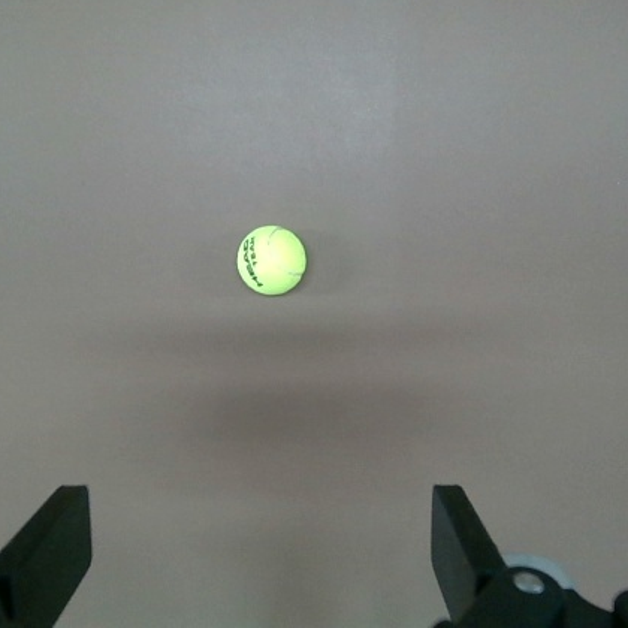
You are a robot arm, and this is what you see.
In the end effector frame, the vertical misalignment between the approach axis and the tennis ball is 4.3 cm up.
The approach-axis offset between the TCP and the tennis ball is 37.9 cm.
